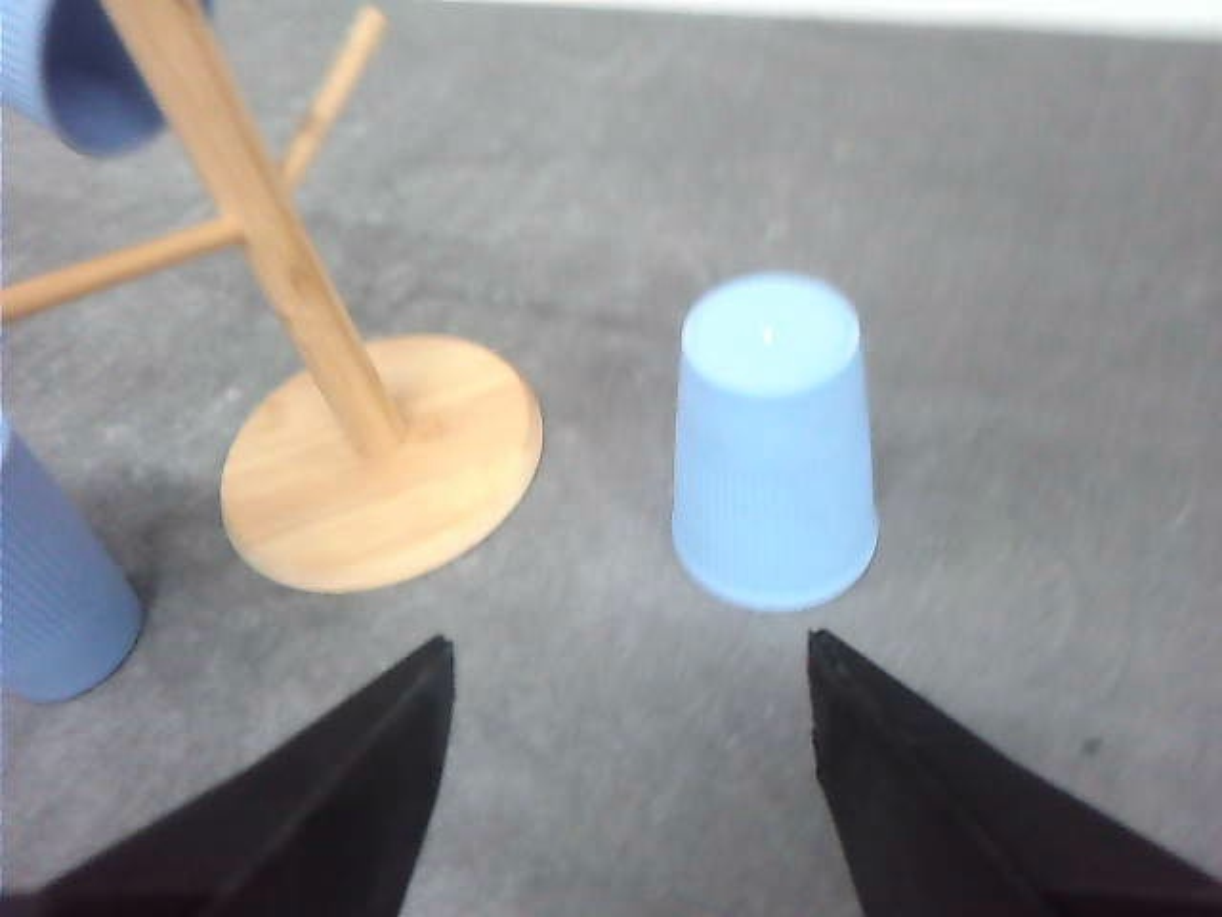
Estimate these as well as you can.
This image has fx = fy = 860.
### how big is the light-blue ribbed cup @ (x=774, y=524) lengthwise
A rough figure will do. Write numbers in words.
thirteen centimetres

### Before the grasp: does the light-blue ribbed cup @ (x=774, y=524) fit within a 3.4 centimetres grip aperture?
no

